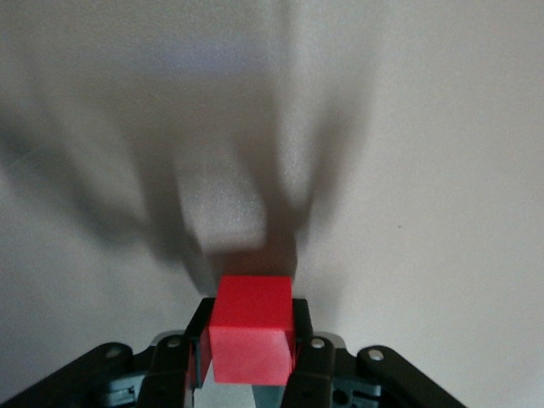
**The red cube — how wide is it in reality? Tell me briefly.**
About 0.033 m across.

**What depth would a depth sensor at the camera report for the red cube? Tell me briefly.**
About 0.131 m from the camera.

